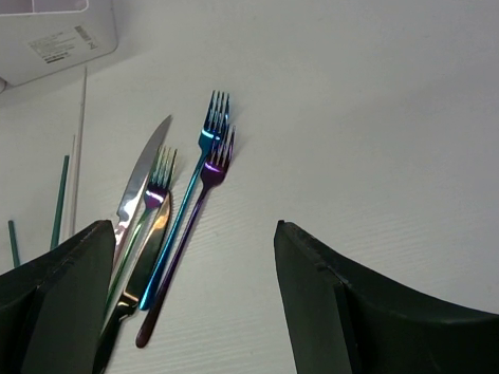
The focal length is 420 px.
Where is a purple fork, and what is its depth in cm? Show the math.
Position in the image: (213, 174)
Edge pixels: (144, 346), (231, 130)
Size in the image = √((231 - 144)² + (346 - 130)²) = 233 px
Physical size ≈ 20.9 cm
Distance = focal length × physical size / size in the image = 420 × 20.9 / 233 = 37.7 cm
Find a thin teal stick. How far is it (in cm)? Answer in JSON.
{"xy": [65, 168], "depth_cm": 43.8}
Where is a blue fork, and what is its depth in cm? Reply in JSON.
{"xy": [215, 126], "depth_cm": 40.0}
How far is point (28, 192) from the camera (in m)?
0.442
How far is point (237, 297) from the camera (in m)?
0.351
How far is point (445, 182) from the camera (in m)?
0.333
